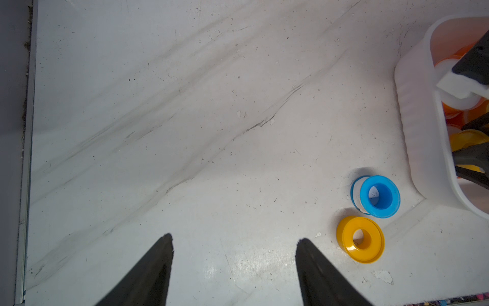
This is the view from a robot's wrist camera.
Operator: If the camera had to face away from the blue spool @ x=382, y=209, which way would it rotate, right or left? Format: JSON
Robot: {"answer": "left"}
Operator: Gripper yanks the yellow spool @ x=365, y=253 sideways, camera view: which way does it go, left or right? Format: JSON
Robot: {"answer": "left"}
